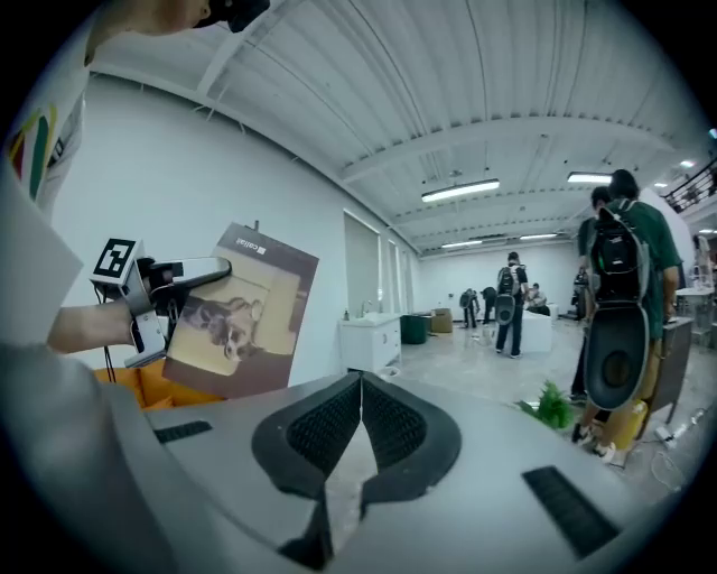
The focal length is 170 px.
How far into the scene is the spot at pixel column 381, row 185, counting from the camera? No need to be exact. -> Depth: 8 feet.
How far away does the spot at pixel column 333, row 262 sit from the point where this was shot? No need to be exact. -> That's 7 feet.
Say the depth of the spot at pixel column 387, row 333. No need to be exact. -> 7 feet or so.
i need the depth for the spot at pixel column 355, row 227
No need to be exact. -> 10 feet from the camera.
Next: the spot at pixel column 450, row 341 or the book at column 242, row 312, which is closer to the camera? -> The book at column 242, row 312 is closest.
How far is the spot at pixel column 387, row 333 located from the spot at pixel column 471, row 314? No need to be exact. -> Around 12 feet.
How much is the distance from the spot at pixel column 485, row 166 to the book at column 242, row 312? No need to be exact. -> Around 10 feet, point to point.
